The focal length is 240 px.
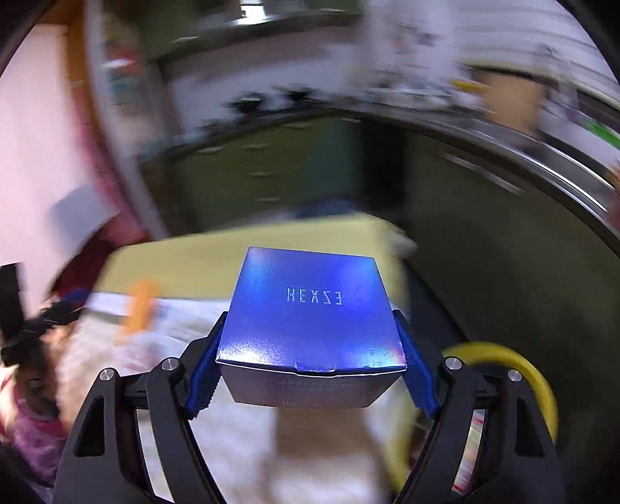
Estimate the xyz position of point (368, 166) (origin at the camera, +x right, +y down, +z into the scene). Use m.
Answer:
(0.374, -0.553, 1.364)

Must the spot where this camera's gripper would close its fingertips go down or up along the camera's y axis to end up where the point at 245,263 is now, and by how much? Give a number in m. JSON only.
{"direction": "up", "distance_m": 0.033}

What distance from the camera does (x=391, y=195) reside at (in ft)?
3.922

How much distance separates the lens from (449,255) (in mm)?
829

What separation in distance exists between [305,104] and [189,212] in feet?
4.163

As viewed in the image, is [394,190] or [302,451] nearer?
[302,451]

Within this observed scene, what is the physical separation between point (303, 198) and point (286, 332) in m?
1.867

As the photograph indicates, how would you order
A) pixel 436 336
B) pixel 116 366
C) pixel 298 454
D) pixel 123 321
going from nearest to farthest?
pixel 298 454 → pixel 116 366 → pixel 123 321 → pixel 436 336

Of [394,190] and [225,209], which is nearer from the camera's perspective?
[394,190]

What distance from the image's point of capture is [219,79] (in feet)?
5.078

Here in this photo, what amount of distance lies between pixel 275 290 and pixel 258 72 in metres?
2.236

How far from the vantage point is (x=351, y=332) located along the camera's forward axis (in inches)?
3.34

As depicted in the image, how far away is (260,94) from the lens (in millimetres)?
1510

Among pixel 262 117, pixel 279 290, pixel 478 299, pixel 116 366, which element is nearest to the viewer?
pixel 279 290

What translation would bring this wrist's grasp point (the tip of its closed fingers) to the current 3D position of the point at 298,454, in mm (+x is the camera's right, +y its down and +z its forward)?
(-9, 139, 27)

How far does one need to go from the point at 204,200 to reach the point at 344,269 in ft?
6.066

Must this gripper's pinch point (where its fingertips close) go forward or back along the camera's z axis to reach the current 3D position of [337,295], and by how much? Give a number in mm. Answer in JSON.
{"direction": "back", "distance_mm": 31}

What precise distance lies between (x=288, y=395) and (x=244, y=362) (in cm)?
2.9

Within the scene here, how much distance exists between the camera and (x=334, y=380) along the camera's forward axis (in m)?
0.075

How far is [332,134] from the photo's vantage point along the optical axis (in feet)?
5.221

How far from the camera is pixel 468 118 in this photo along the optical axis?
0.825 meters

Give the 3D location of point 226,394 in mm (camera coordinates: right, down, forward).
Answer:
(-87, 147, 212)

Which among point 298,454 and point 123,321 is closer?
point 298,454

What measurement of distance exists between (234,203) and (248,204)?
118mm

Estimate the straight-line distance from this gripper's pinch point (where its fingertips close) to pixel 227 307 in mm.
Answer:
215

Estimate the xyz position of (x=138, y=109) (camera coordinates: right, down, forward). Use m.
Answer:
(-1.077, -0.930, 1.013)

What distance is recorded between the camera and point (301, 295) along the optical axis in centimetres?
9.6
